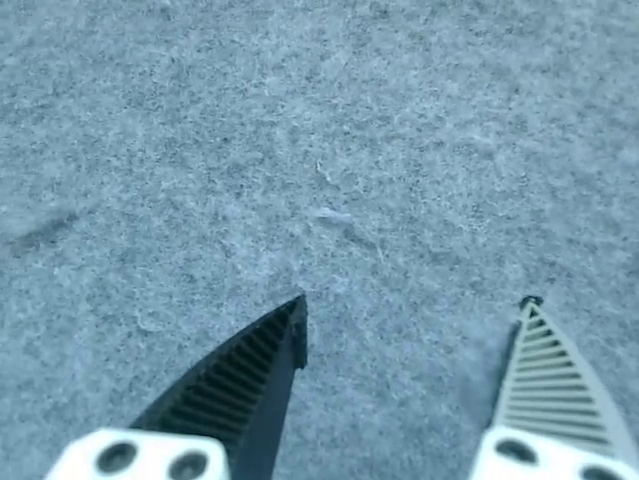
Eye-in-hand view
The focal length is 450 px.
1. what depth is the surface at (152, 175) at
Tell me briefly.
Close to 17.2 centimetres.
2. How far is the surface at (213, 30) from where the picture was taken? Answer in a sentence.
It's 18.3 centimetres away.
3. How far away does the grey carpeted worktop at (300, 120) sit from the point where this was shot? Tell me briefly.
Around 16.9 centimetres.
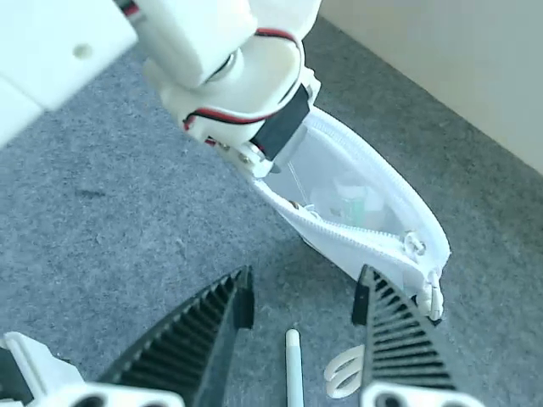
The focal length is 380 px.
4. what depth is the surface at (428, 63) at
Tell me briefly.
Close to 49.7 centimetres.
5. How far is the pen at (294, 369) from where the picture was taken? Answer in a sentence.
It's 30.1 centimetres away.
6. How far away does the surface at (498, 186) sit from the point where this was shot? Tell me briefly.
Around 43.1 centimetres.
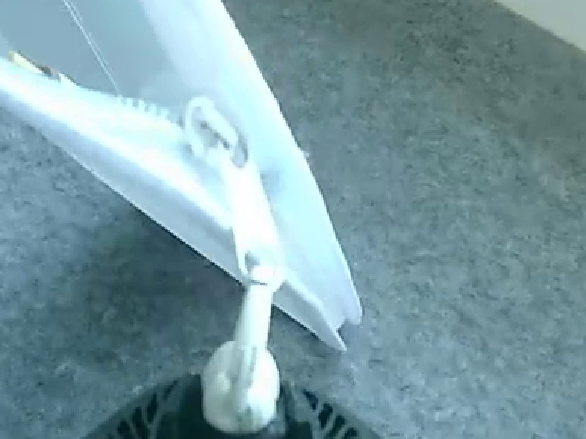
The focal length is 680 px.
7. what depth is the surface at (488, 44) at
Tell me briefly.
Close to 42.6 centimetres.
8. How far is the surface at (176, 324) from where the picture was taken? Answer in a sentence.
It's 28.0 centimetres away.
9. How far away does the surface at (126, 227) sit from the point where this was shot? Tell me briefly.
Around 30.6 centimetres.
